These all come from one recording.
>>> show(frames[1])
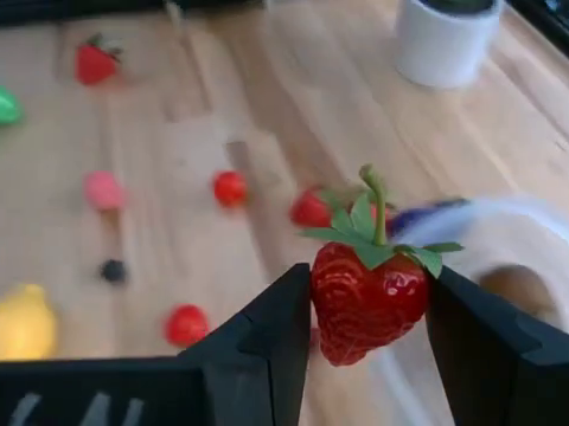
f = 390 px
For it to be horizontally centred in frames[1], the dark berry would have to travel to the right.
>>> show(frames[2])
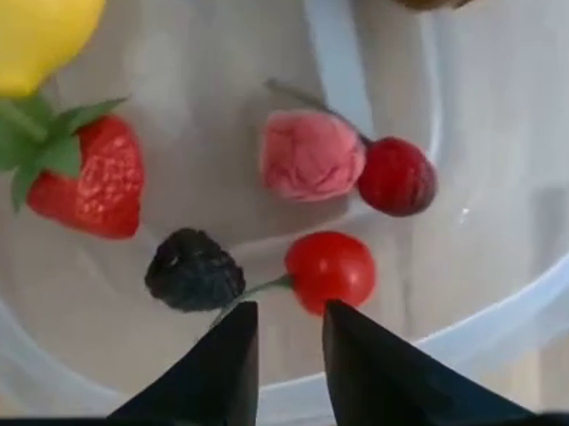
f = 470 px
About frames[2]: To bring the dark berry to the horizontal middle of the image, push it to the right.
